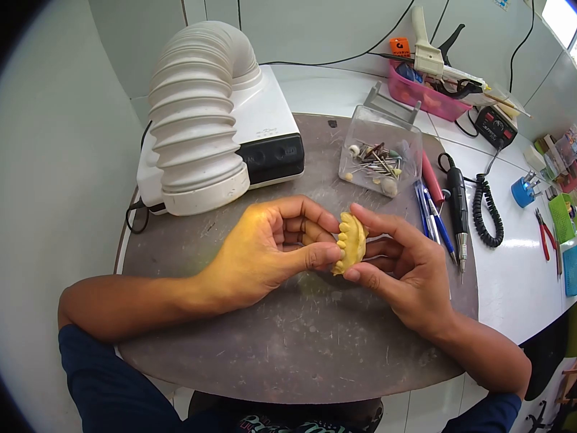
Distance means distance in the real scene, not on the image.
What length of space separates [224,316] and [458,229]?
1.029 ft

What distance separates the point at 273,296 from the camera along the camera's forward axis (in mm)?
219

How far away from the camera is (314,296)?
0.720 ft

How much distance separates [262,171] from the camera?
0.23 meters

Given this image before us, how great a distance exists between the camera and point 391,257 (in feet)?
0.66

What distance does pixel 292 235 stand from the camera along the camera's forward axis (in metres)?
0.22

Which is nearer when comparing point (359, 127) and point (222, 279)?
point (222, 279)

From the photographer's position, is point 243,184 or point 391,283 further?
point 391,283

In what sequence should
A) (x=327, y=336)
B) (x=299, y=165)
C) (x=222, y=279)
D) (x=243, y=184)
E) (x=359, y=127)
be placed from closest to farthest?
(x=243, y=184), (x=222, y=279), (x=327, y=336), (x=299, y=165), (x=359, y=127)

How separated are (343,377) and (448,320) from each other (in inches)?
4.80

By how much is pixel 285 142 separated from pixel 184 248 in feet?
0.54

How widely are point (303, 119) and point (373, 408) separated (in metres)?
0.61

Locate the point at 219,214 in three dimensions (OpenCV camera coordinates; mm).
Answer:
(-83, -2, 257)

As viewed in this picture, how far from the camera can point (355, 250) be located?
17.6cm

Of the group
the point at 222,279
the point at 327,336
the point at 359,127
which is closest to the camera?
the point at 222,279

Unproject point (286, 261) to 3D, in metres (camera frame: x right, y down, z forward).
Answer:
(-0.002, 0.034, 0.170)

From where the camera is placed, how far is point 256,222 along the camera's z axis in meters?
0.18

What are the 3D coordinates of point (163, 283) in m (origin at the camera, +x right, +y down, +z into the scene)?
(-0.112, 0.058, 0.168)

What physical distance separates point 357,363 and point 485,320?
0.696 feet

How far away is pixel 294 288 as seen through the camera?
0.22 meters

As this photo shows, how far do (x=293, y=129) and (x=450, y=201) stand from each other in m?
0.24

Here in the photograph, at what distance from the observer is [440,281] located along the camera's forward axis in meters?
0.15

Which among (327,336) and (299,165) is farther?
(299,165)
